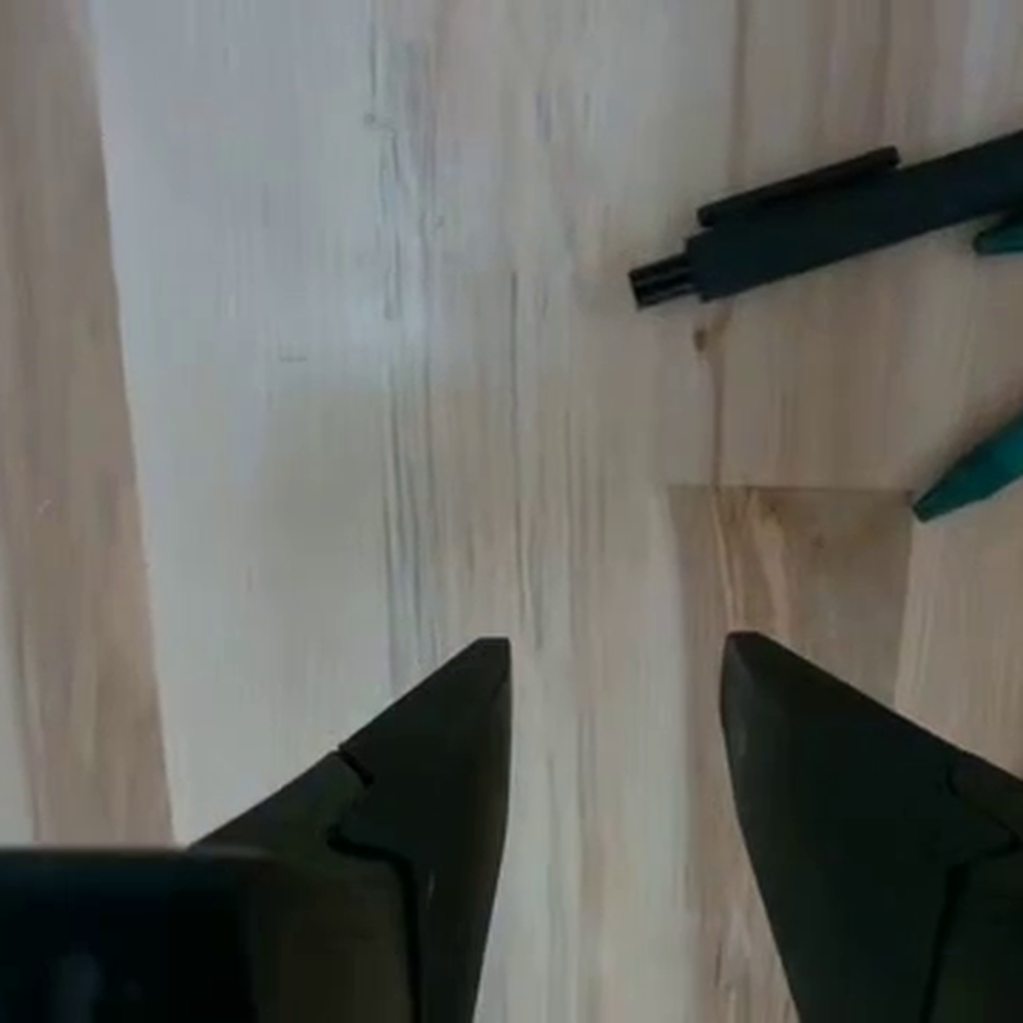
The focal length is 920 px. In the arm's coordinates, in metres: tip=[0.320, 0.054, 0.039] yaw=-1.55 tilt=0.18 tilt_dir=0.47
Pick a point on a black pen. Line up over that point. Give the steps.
Black pen: at (987, 174)
Going straight down, the gripper lands at: (620, 581)
Offset right in the picture: about 0.052 m
Offset up in the picture: about 0.063 m
Picture right, in the arm's axes = (cos(yaw), sin(yaw)) = (cos(-1.55), sin(-1.55)) = (0.021, -1.000)
Picture up, in the arm's axes = (-sin(yaw), cos(yaw)) = (1.000, 0.021)
Move = offset right * picture right + offset up * picture up = 0.052 * (0.021, -1.000) + 0.063 * (1.000, 0.021) = (0.064, -0.051) m
Target = tip + move = (0.320, 0.054) + (0.064, -0.051) = (0.384, 0.003) m
Distance to move = sqrt(0.064^2 + (-0.051)^2) = 0.082 m
Lined up already (within 0.02 m)? 0.082 >= 0.02, so no
